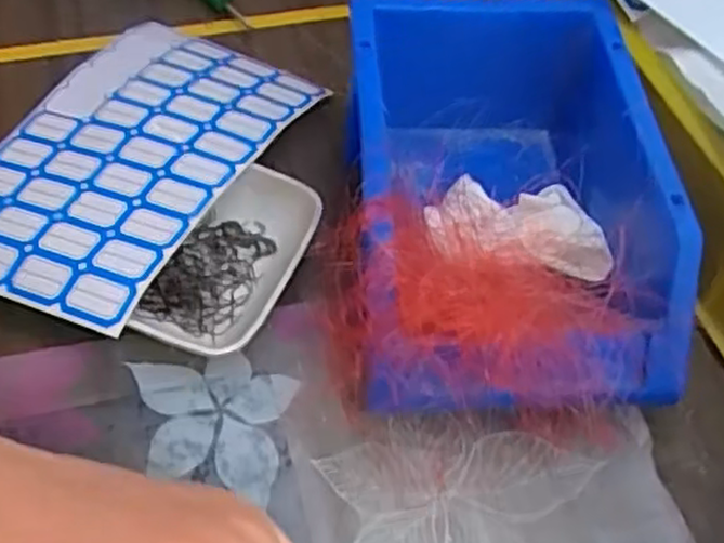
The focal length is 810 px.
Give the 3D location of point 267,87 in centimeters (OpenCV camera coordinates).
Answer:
(-5.0, -9.8, 42.6)

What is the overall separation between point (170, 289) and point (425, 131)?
16.0 cm

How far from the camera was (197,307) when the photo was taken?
353mm

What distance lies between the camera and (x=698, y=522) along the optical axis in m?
0.319

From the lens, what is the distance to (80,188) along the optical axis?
35.9cm

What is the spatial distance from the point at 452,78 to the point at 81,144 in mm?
183

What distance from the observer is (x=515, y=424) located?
0.333 m

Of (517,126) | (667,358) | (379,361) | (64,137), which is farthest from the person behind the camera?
(517,126)

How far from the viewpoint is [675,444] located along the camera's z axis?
334mm

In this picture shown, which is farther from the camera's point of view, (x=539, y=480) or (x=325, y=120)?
(x=325, y=120)

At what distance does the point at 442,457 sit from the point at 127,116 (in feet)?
0.721

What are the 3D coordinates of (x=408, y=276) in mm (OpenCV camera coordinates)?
(16, 2, 283)

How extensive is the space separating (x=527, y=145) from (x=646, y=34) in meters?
0.082

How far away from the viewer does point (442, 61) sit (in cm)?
39.4

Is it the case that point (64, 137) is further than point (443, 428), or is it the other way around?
point (64, 137)

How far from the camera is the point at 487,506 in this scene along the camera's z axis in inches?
12.42

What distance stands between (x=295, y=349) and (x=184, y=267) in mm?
63

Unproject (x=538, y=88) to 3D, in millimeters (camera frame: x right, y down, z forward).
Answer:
(88, -92, 408)

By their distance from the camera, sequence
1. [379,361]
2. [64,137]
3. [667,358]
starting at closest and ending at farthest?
[379,361] < [667,358] < [64,137]

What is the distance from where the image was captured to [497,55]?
392 millimetres

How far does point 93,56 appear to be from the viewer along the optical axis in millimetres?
426

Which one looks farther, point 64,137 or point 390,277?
point 64,137

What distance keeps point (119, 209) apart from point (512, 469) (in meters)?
0.196
